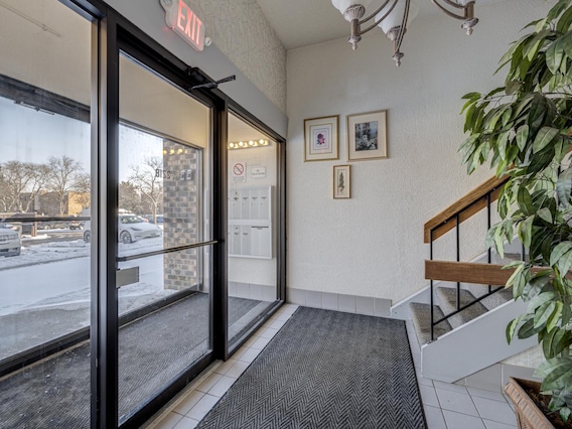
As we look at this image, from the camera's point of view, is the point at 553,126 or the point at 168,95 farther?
the point at 168,95

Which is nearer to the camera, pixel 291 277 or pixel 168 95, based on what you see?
pixel 168 95

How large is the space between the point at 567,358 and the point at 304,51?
368 cm

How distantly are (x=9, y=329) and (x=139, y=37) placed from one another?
208 cm

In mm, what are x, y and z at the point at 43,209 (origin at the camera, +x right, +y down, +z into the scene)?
(-1601, -30, 1709)

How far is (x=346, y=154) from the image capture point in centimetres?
324

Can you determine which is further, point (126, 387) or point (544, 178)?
point (126, 387)

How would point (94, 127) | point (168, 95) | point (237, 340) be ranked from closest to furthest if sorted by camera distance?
point (94, 127)
point (168, 95)
point (237, 340)

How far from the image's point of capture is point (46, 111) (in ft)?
6.07

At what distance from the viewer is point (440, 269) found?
1974 millimetres

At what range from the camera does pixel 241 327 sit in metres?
2.75

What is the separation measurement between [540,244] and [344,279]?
2.32 metres

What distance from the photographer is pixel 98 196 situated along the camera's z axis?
1.25m

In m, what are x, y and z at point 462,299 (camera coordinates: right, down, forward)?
(1.67, 0.81, 2.55)

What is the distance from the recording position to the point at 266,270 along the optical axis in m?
3.49

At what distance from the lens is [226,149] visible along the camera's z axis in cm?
220

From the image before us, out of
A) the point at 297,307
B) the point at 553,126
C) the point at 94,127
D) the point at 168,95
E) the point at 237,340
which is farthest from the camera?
the point at 297,307

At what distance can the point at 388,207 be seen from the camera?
3.10 meters

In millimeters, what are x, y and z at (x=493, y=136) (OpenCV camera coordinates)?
(882, -332, 1147)

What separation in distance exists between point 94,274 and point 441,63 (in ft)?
12.0

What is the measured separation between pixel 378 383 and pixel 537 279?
4.31 feet

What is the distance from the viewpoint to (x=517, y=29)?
2.74 meters

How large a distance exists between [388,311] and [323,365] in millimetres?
1307
